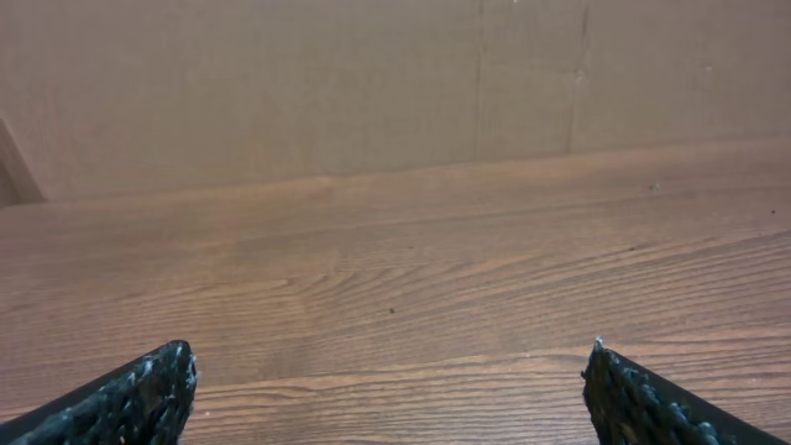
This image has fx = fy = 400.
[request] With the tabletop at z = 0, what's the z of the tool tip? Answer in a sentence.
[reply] I'd estimate 0.168 m.
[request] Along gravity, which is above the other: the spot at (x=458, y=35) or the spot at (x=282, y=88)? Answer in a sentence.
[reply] The spot at (x=458, y=35) is higher.
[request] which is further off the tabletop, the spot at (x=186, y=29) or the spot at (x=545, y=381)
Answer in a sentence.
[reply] It's the spot at (x=186, y=29).
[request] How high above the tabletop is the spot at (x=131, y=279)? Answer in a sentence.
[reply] It's 0.000 m up.
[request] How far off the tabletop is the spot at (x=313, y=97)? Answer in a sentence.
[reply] Its height is 0.118 m.
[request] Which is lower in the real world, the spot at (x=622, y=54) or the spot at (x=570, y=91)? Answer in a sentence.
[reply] The spot at (x=570, y=91) is lower.
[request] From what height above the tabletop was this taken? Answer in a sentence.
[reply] The camera is at 0.245 m.
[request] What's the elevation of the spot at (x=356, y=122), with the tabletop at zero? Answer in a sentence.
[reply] Its height is 0.077 m.
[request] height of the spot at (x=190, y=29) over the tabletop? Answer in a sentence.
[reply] Its height is 0.218 m.
